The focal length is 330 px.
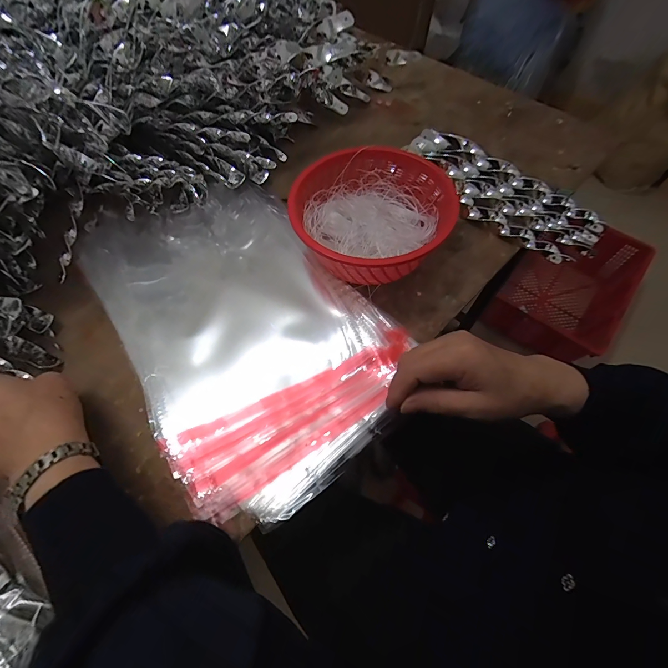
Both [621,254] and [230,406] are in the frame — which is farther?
[621,254]

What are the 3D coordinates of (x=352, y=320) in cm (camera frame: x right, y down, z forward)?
(2.1, -1.5, 37.0)

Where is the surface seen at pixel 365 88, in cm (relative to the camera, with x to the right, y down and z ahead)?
(5.6, -44.1, 59.3)

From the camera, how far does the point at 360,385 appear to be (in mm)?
334

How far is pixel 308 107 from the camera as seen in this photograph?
1.816 feet

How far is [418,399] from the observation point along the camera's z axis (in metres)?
0.261

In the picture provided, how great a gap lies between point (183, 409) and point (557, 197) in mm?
536

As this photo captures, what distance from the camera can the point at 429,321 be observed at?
1.246ft

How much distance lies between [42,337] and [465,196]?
55.0 cm

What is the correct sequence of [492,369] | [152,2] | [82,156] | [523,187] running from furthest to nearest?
[523,187] > [82,156] > [152,2] > [492,369]

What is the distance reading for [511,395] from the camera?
249mm

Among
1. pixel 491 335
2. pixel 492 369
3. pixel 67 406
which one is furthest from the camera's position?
pixel 491 335

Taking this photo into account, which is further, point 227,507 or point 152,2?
point 152,2

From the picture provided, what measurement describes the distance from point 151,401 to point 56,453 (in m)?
0.087

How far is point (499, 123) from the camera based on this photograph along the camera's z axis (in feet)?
1.831

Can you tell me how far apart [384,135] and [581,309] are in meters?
1.139

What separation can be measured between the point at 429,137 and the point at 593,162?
247 mm

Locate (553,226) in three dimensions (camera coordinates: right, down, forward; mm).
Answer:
(285, -140, 429)

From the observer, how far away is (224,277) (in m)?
0.411

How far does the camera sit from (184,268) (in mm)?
442

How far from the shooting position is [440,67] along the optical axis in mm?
605

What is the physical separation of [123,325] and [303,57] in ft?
1.364

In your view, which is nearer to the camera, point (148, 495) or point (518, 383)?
point (518, 383)
